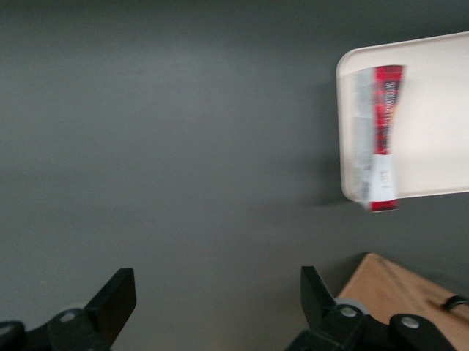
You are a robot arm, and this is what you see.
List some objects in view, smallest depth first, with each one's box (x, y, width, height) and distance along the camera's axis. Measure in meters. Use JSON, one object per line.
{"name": "red and white box", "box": [354, 65, 51, 146], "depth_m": 0.381}
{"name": "black plastic part", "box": [442, 295, 27, 17], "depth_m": 0.439}
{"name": "brown wooden board", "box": [339, 253, 130, 97], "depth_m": 0.479}
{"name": "white tray", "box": [336, 32, 133, 169], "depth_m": 0.490}

